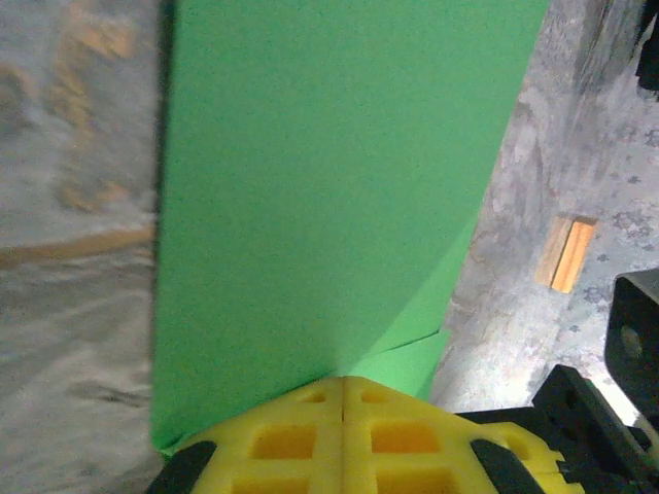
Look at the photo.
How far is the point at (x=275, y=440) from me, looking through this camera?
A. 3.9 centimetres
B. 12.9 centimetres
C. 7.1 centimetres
C
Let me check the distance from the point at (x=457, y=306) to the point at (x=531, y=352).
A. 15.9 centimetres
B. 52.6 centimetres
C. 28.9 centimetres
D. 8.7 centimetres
C
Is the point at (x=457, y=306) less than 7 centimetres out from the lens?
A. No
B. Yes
A
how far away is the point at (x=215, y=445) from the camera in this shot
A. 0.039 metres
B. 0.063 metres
B
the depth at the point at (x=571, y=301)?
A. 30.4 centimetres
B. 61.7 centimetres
B
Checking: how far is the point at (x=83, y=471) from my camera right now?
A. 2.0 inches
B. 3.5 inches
A
